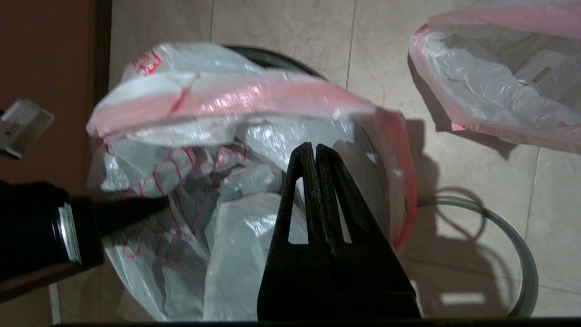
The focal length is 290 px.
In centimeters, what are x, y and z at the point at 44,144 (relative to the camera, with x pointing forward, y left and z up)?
(65.0, 55.1, 5.5)

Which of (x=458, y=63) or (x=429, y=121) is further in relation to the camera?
(x=429, y=121)

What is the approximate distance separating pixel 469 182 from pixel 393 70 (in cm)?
22.4

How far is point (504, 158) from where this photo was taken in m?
0.451

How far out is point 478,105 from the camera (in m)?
0.340

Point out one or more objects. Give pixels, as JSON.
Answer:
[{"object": "grey hoop", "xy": [522, 255]}, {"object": "bin", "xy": [272, 57]}]

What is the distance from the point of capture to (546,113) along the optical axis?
26.1cm

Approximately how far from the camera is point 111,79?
0.723 metres

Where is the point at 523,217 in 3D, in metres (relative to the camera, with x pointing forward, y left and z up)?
(0.446, -0.362, -0.075)

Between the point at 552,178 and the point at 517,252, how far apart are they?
0.408 feet

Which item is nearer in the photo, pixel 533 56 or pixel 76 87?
pixel 533 56

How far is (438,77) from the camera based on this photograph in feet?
1.305

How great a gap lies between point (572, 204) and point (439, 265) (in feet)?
0.686

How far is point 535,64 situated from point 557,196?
0.200m

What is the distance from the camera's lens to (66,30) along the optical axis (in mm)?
645

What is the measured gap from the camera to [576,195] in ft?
1.387

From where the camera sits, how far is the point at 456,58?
40.0 centimetres

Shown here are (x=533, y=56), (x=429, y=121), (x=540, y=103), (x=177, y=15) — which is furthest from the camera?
(x=177, y=15)
